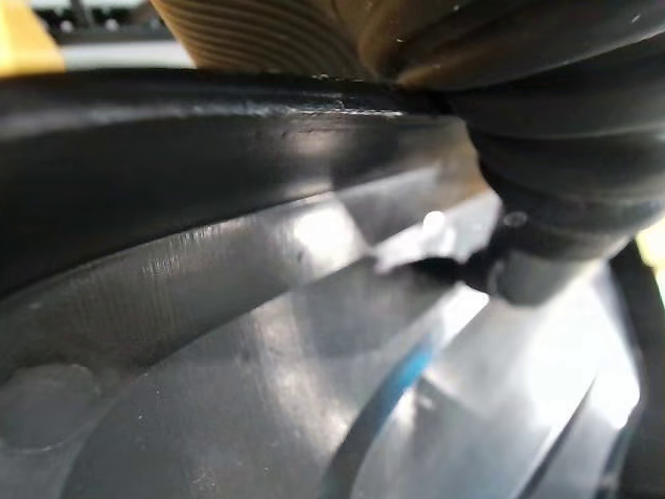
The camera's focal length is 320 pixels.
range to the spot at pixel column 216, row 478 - 8.5 cm
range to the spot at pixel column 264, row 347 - 9.1 cm
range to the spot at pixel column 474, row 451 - 15.1 cm
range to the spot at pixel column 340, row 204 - 9.1 cm
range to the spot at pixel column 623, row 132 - 6.1 cm
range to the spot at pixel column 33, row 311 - 6.2 cm
